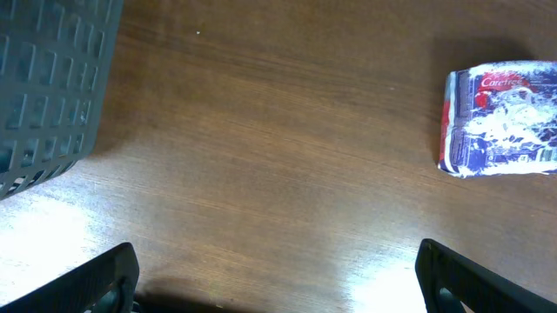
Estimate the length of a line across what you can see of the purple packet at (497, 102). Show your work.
Physical size ≈ 12.3 cm
Endpoints: (497, 63), (497, 174)
Size in pixels = 174 - 63 = 111 px
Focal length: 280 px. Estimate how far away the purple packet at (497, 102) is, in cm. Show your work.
Depth = focal length × physical size / size in pixels = 280 × 12.3 / 111 = 31.0 cm
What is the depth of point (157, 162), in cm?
35.6
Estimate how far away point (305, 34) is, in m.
0.345
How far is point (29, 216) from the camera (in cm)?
36.0
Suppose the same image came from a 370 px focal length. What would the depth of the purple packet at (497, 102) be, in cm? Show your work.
Depth = focal length × physical size / size in pixels = 370 × 12.3 / 111 = 41.0 cm
